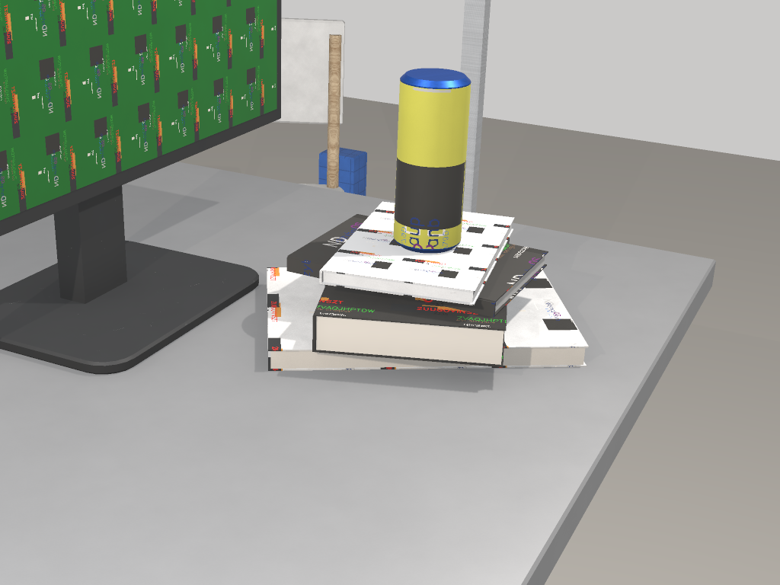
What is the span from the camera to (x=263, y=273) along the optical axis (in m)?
1.032

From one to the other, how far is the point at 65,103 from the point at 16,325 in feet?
0.576

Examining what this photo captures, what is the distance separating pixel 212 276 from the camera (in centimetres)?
99.4

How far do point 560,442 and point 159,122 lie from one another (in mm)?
429

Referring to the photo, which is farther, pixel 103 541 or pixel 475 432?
pixel 475 432

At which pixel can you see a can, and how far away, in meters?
(431, 159), 0.861 meters

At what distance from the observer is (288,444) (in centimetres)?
76.0

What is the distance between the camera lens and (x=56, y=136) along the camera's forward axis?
2.775 feet

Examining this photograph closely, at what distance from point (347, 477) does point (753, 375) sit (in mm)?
2422

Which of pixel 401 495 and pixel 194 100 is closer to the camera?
pixel 401 495

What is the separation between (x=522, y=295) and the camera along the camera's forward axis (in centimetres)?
96.2

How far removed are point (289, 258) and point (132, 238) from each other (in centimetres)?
25.7

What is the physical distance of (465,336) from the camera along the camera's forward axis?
0.834 metres

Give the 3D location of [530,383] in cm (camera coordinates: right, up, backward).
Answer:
(10.4, -6.7, -85.4)

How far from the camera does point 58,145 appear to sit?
849mm

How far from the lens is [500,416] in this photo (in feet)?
2.645

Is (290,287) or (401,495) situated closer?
(401,495)

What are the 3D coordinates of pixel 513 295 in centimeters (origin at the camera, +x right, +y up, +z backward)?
(9.4, -0.2, -88.3)
